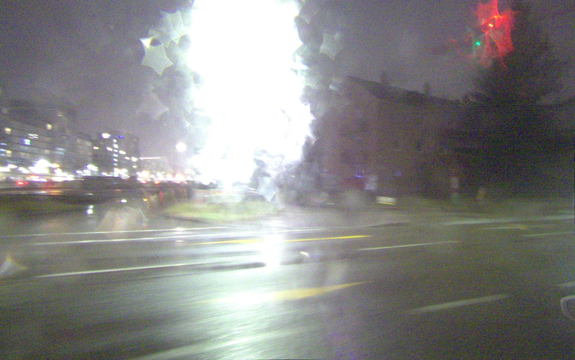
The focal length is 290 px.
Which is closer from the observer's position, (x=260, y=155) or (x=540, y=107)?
(x=260, y=155)

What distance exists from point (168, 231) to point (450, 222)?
10.6 metres

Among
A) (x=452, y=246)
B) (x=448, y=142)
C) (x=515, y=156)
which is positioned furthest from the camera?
(x=448, y=142)

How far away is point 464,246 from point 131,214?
13921 mm

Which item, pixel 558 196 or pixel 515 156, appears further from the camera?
pixel 515 156

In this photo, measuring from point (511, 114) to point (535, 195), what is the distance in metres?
7.20

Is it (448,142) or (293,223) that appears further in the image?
(448,142)

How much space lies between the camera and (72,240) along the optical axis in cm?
759

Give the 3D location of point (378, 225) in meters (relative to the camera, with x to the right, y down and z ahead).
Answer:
(3.24, 1.50, 10.68)

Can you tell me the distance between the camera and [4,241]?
23.9 ft

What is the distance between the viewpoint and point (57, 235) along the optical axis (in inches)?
326

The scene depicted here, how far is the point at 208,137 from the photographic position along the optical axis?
42.1 ft

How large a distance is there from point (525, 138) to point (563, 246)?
24.0 m

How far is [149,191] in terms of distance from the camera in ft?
104

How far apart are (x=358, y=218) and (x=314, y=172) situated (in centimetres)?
4546

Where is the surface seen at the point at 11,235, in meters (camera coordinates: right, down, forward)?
(-7.75, 1.43, 8.20)

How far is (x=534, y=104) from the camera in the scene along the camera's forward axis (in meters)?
28.2

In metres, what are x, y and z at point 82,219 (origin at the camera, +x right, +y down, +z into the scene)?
(-8.73, 1.51, 12.41)

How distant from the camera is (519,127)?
26.6 m

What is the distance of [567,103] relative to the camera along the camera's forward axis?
1002 inches

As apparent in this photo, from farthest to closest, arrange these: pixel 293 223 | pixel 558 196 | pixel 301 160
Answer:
pixel 301 160, pixel 558 196, pixel 293 223

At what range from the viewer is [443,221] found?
11.9m

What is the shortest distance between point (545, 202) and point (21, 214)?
3297cm
